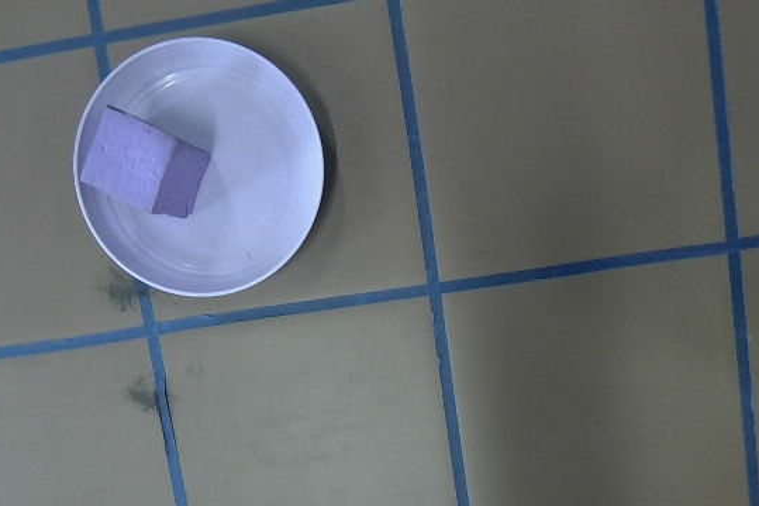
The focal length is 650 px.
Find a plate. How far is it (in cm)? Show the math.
Position in the image: (206, 90)
Endpoints: (198, 38), (198, 295)
Size in pixels = 295 - 38 = 257 px
True size ≈ 19.8 cm
Distance = focal length · true size / size in pixels = 650 · 19.8 / 257 = 50.1 cm
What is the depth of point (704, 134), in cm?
51.3
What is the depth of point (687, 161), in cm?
51.5
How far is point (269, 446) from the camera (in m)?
0.554
